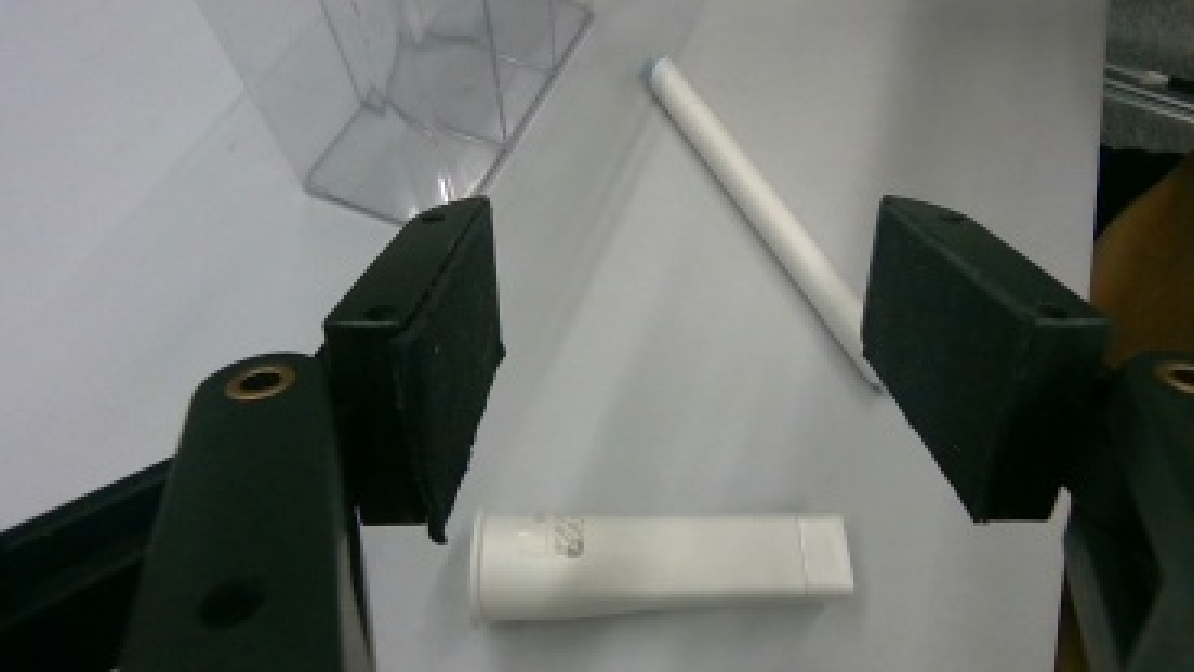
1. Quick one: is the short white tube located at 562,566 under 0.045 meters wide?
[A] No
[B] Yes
[B] Yes
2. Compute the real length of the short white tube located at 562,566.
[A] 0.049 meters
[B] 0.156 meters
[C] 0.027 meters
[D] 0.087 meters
[D] 0.087 meters
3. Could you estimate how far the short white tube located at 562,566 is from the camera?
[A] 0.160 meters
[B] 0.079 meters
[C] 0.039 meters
[A] 0.160 meters
